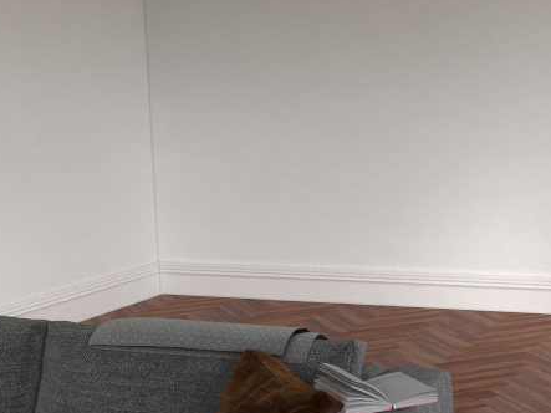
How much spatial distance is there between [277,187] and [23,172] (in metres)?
1.73

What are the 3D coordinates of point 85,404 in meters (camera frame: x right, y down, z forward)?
(-0.58, 0.61, 3.51)

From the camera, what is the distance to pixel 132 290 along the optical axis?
800 centimetres

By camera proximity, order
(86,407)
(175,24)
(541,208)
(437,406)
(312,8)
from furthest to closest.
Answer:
(175,24)
(312,8)
(541,208)
(86,407)
(437,406)

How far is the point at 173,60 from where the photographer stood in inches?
317

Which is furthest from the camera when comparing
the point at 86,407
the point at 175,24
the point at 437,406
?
the point at 175,24

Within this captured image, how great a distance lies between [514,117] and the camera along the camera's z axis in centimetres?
693

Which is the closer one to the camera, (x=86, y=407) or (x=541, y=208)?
(x=86, y=407)

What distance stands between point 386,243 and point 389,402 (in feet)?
14.9

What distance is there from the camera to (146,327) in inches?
138

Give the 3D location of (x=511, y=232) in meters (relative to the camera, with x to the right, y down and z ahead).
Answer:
(1.53, 0.17, 7.03)

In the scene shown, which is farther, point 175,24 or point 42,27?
point 175,24

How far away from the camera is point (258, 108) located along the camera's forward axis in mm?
7774

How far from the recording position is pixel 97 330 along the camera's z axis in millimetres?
3582

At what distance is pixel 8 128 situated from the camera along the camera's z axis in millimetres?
6878

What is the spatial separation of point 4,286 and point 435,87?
2951 mm

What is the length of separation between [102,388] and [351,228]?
4.21m

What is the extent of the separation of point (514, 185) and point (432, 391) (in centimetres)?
399

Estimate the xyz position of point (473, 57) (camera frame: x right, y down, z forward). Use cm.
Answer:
(127, -96, 701)

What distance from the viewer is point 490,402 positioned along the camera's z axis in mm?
5131

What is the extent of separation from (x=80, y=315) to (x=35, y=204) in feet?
2.78

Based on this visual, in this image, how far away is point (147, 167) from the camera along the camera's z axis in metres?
8.16
